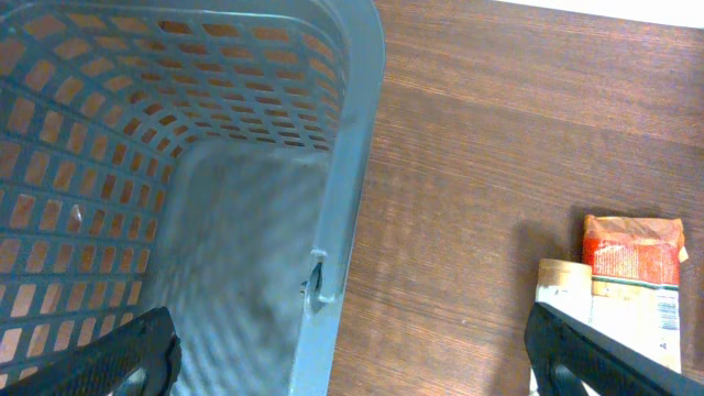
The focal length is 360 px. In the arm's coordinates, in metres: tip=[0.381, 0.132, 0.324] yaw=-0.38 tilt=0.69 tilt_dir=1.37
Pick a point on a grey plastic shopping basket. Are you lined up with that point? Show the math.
Grey plastic shopping basket: pixel (189, 108)
Spot straight below the gripper: (393, 290)
Offset right in the image ≈ -0.199 m
Offset up in the image ≈ 0.181 m
Image right, in the arm's axes = (cos(yaw), sin(yaw)) = (cos(-0.38), sin(-0.38)) = (0.929, -0.371)
Image up, in the arm's axes = (-sin(yaw), cos(yaw)) = (0.371, 0.929)
Move = offset right · image right + offset up · image up = -0.199 · (0.929, -0.371) + 0.181 · (0.371, 0.929) = (-0.118, 0.242) m
Goal = tip + move = (0.381, 0.132) + (-0.118, 0.242) = (0.263, 0.374) m
Length of the move = √((-0.118)² + 0.242²) = 0.269 m
Lined up (within 0.02 m)? 0.269 ≥ 0.02, so no
